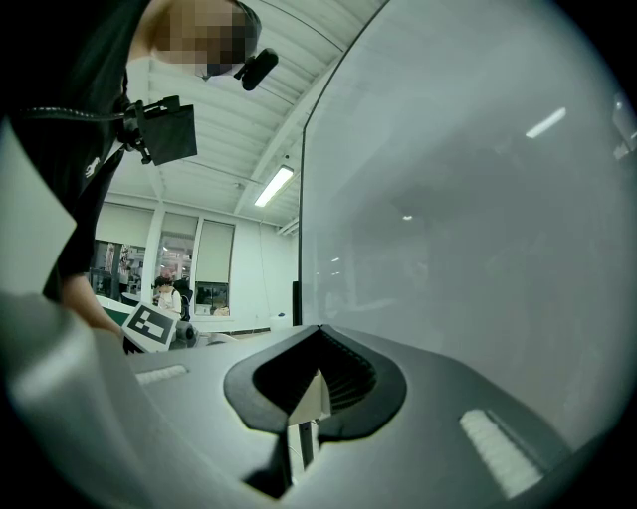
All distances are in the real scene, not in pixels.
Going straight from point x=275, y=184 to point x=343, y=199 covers two hundred twenty-three centimetres.
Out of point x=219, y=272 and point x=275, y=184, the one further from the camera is point x=219, y=272.
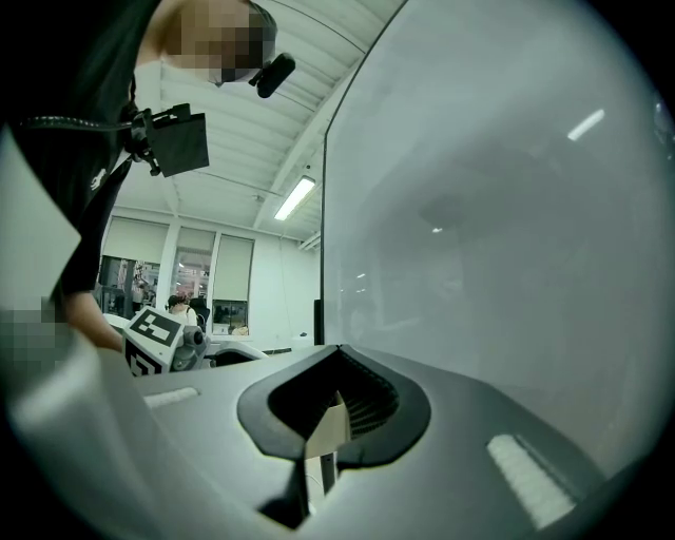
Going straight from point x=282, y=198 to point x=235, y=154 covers one hundred four centimetres.
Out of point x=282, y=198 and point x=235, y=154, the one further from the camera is point x=282, y=198.
